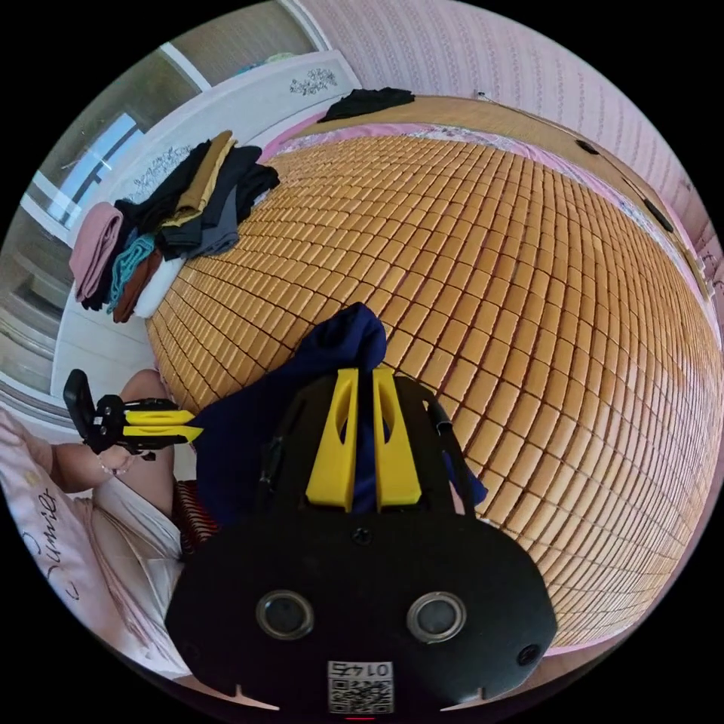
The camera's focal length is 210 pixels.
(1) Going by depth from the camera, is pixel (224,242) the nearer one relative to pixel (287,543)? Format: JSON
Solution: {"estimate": false}
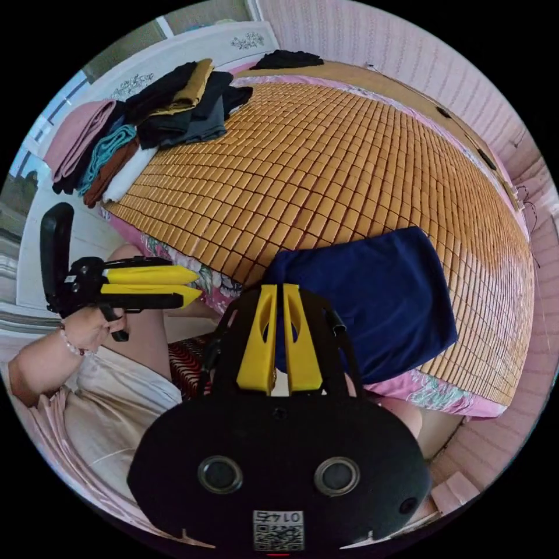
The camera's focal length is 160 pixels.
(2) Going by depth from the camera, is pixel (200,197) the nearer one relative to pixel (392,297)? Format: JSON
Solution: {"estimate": false}
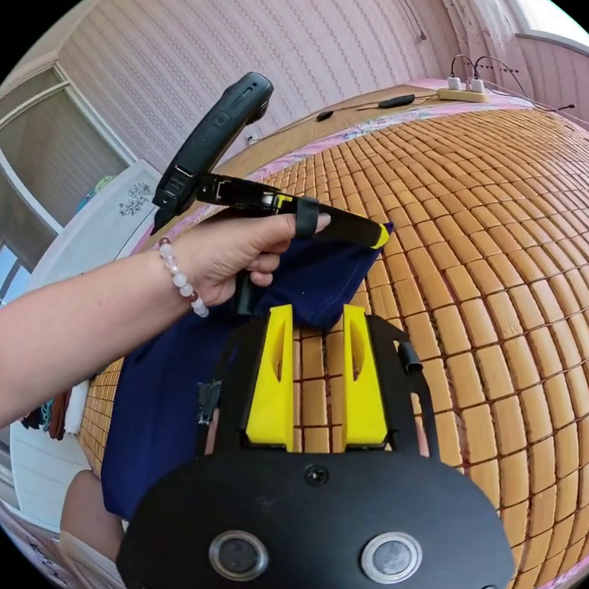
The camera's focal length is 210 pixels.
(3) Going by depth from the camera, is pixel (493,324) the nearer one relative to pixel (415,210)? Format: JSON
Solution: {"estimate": true}
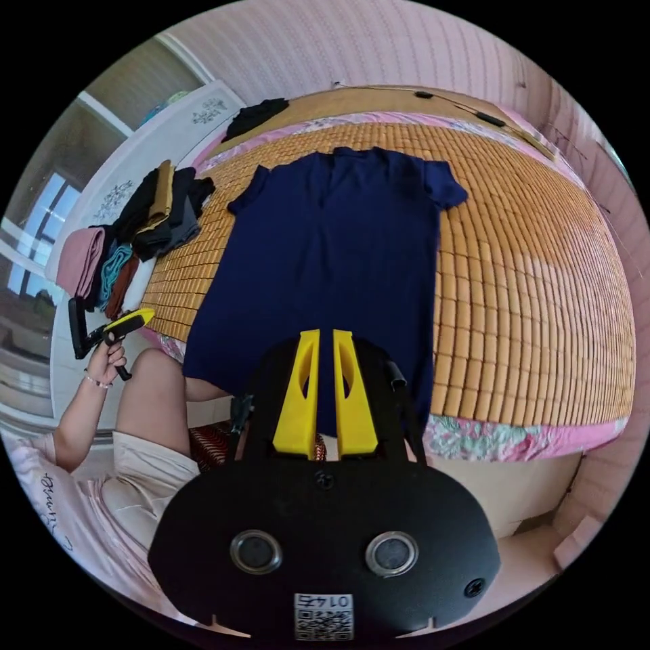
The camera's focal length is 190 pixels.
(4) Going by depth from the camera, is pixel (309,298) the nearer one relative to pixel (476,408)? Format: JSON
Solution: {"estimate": false}
